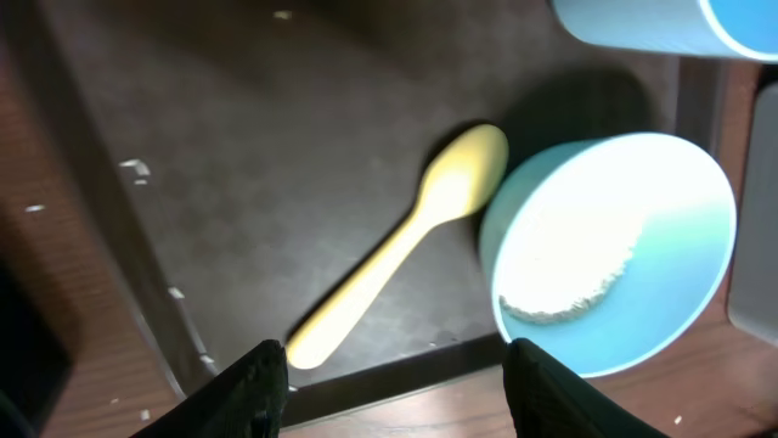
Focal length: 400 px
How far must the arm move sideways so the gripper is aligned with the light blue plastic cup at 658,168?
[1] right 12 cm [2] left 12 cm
1
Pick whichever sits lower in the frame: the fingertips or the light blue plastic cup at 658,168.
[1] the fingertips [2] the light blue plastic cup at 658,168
1
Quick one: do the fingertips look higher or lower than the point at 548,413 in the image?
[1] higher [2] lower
1
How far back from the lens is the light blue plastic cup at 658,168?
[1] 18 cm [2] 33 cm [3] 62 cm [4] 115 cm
1
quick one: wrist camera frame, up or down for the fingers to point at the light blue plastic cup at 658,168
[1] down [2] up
2
